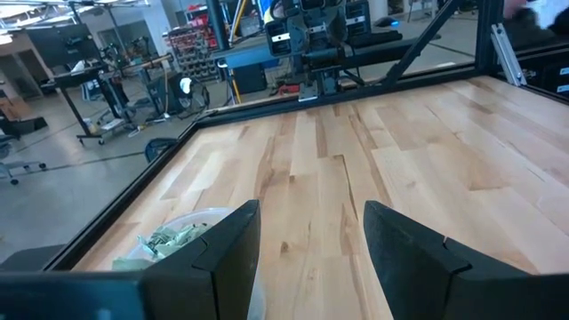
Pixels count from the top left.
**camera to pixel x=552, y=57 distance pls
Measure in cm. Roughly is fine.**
57 cm

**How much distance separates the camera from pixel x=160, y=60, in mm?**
3112 mm

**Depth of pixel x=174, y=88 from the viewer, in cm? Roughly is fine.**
319 cm

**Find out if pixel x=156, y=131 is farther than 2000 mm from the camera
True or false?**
True

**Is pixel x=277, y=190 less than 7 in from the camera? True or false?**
False

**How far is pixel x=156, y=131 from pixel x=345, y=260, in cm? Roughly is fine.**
300 cm

